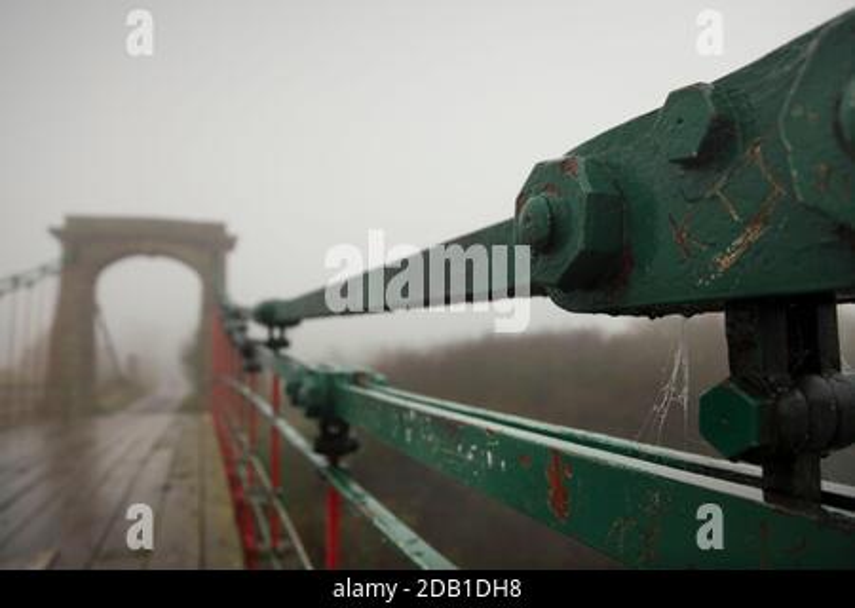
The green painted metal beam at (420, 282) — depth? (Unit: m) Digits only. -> 1.778
